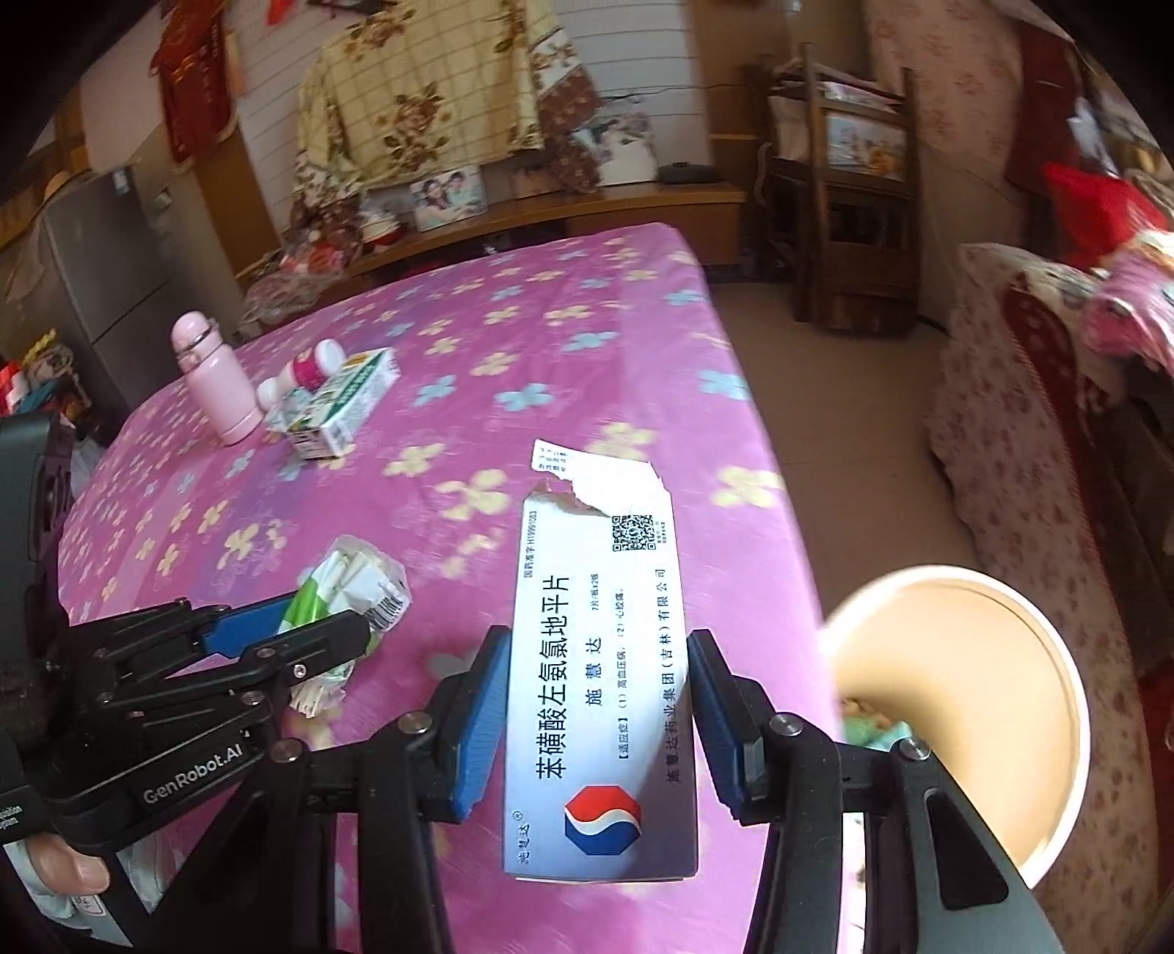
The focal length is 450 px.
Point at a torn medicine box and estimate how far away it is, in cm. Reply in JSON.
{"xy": [601, 793], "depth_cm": 8.8}
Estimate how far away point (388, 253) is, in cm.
118.2
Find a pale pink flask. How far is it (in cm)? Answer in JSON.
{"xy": [218, 382], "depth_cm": 35.2}
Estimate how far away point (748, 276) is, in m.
1.461
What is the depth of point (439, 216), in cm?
124.0
